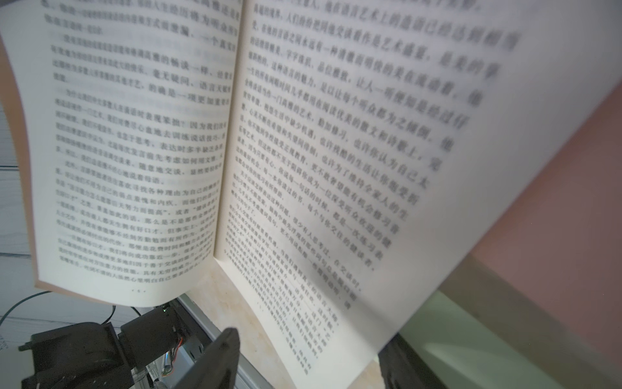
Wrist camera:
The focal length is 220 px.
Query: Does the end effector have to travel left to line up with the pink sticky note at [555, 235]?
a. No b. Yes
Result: a
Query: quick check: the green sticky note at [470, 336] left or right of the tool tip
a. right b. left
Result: a
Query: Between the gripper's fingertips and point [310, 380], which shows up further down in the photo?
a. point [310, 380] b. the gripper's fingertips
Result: a
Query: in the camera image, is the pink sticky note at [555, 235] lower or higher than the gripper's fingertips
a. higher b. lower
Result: a
